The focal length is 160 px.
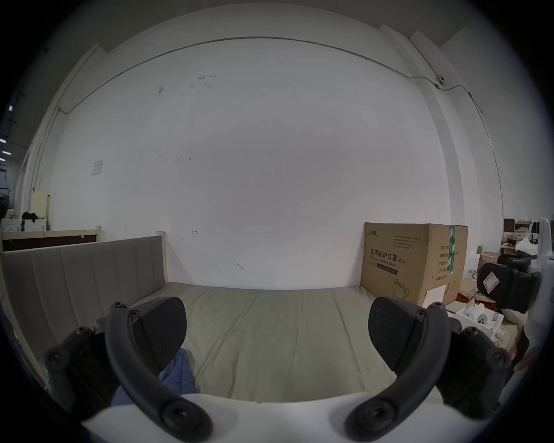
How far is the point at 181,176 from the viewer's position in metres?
1.070

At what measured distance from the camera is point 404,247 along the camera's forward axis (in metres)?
0.724

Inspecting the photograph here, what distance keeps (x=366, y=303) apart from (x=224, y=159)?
1349 mm

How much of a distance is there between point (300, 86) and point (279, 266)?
152.9 cm

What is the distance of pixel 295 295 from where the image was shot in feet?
3.283

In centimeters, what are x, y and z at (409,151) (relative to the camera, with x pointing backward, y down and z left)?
(-116.9, -69.6, -130.2)

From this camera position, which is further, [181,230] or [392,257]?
[181,230]

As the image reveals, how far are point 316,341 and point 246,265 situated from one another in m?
0.699

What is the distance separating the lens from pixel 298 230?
1124 millimetres

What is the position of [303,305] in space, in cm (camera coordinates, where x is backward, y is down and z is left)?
(-86.1, 47.8, -15.3)

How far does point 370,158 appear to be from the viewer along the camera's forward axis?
3.788 feet

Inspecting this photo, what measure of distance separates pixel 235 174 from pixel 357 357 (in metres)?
1.213

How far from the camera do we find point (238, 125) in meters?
1.100

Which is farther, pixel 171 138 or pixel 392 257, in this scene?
pixel 171 138

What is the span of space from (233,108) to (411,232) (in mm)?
1509

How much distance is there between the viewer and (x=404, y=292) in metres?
0.665

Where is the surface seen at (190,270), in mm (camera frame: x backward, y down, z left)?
(-1072, 360, 643)

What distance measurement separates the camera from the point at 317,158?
1134 millimetres

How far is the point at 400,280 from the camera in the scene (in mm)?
718

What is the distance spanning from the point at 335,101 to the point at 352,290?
1.567m
